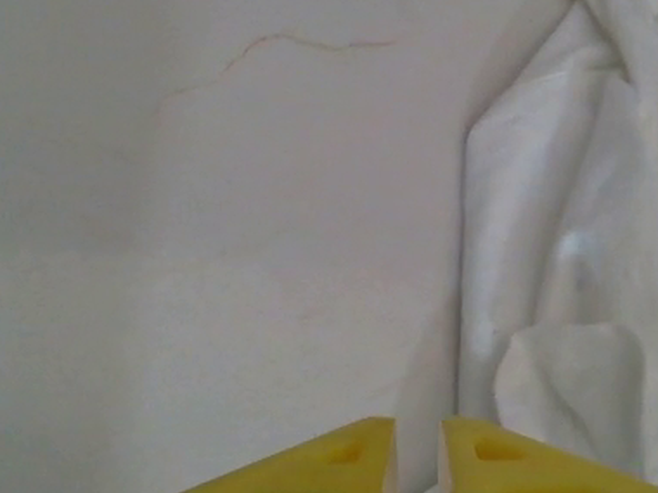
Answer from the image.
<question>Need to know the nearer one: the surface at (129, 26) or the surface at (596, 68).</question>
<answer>The surface at (129, 26)</answer>
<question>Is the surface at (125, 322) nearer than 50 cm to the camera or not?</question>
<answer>Yes</answer>
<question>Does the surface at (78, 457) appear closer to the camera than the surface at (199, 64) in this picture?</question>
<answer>Yes</answer>
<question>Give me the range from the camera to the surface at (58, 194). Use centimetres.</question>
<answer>Around 26.0 cm</answer>
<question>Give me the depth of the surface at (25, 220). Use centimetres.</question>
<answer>Around 25.4 cm</answer>
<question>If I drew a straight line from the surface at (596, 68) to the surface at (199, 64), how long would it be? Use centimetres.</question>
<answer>Around 21.5 cm</answer>
